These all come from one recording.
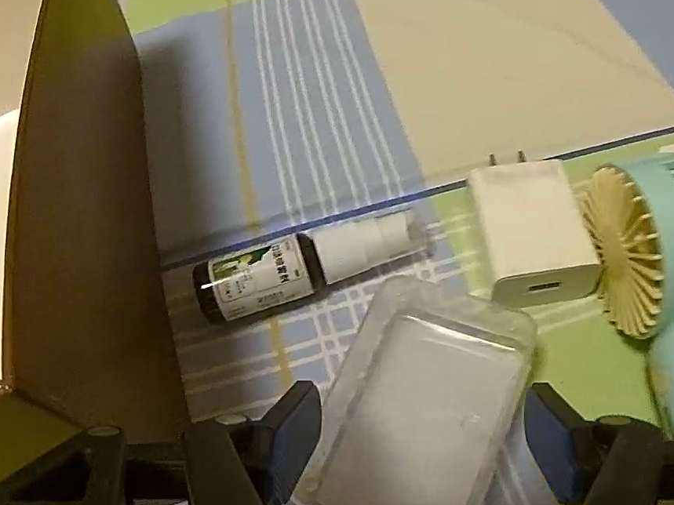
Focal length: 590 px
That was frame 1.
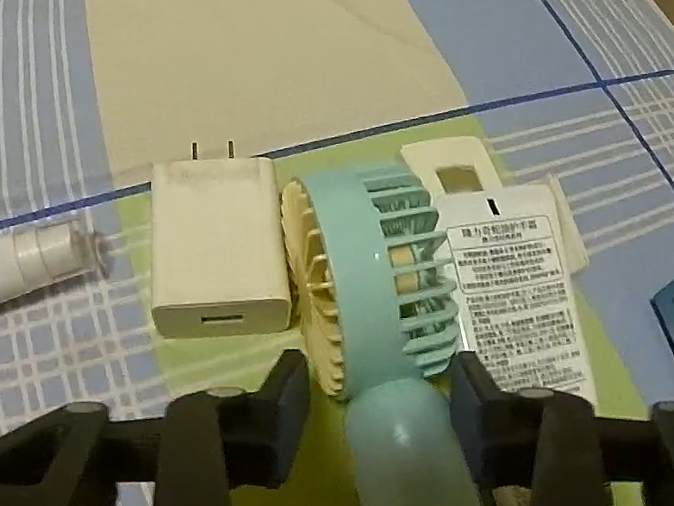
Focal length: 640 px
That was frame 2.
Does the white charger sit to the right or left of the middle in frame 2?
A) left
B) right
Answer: A
